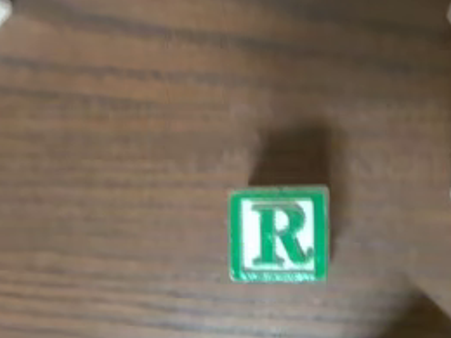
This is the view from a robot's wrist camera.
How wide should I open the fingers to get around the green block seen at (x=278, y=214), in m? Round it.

0.03

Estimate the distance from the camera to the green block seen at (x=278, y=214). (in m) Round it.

0.17

